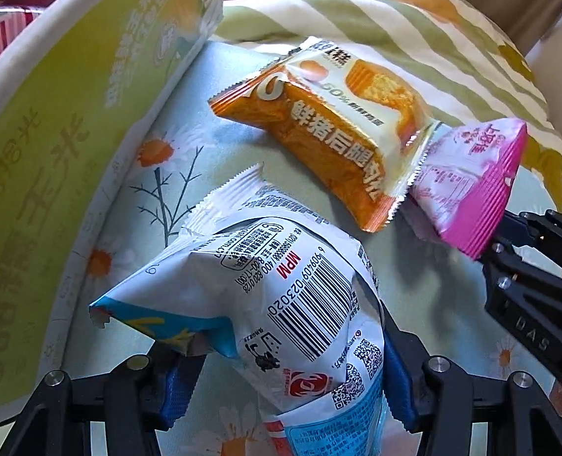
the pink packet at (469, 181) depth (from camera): 13.1 centimeters
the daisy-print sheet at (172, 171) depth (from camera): 16.6 centimeters
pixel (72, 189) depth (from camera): 9.8 centimeters
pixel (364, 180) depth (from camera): 14.5 centimeters
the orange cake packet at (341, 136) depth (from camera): 14.0 centimeters
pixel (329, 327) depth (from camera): 7.6 centimeters
